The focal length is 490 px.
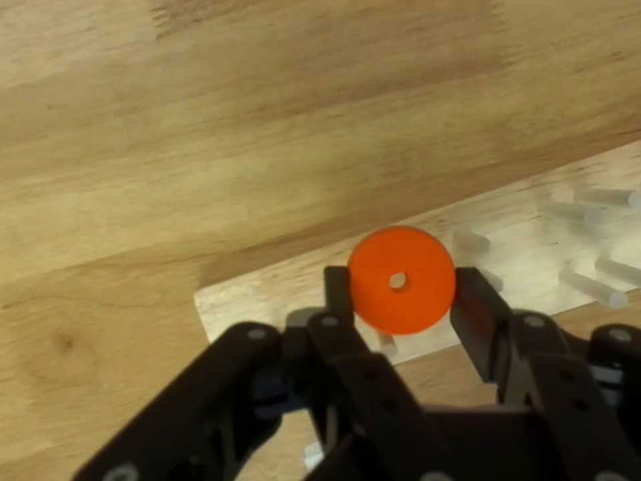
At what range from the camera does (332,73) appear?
0.195 metres

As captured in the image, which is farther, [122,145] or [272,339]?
[122,145]

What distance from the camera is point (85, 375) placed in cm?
21.1

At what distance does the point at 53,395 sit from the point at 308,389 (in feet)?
0.494

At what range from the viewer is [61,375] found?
21.1cm

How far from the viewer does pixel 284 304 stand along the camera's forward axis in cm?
19.7

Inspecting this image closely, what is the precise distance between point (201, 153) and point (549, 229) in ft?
0.467

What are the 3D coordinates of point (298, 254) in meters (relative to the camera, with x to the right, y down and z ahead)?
(-0.009, 0.006, 0.203)

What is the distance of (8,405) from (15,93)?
134 millimetres

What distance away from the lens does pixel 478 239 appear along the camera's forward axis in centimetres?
19.4

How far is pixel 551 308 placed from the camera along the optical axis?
0.202 meters

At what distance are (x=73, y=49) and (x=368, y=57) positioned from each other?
11.8cm

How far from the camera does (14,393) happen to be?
213mm

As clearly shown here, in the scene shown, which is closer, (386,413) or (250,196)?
(386,413)

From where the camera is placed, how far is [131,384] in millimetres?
211

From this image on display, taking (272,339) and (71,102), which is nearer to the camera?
(272,339)

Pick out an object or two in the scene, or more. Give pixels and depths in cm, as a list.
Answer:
- orange disk (420, 290): 15.8 cm

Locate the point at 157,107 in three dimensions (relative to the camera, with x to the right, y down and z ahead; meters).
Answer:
(-0.066, -0.054, 0.198)
